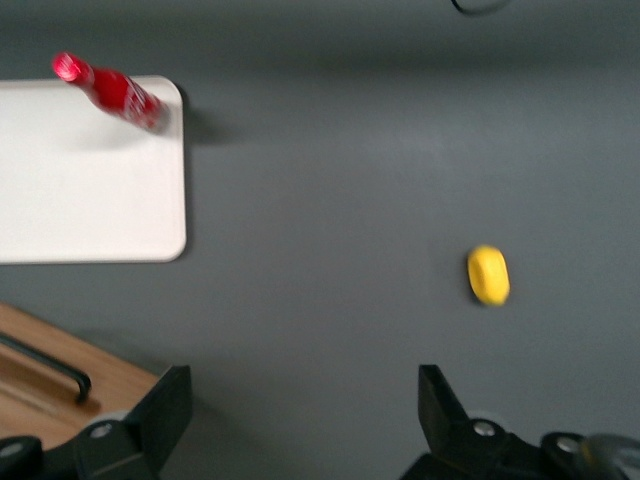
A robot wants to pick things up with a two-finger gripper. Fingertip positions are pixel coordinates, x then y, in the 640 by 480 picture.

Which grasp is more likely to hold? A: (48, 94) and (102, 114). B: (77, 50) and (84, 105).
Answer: B

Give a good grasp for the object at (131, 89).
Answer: [[66, 95], [98, 55]]

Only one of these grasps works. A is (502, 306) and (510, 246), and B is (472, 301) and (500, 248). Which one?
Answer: B

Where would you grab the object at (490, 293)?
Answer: [[481, 304], [488, 244]]

